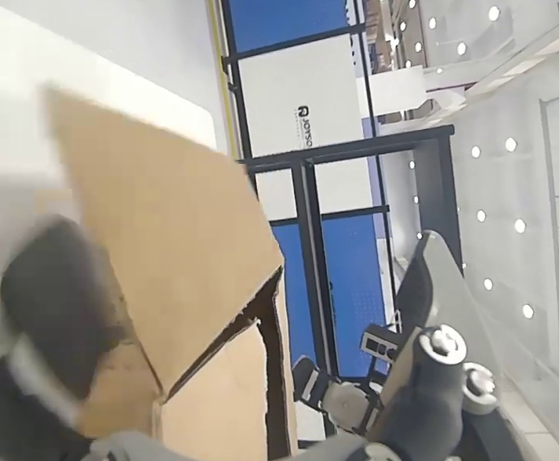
the point at (12, 16) depth (from camera): 0.8 feet.
the point at (553, 301) depth (from camera): 16.4 feet.
the point at (226, 120) depth (from camera): 10.0 feet.
the point at (216, 120) depth (from camera): 9.1 feet.
the point at (175, 119) depth (from camera): 1.8 feet.
the point at (426, 336) depth (from camera): 0.3 feet.
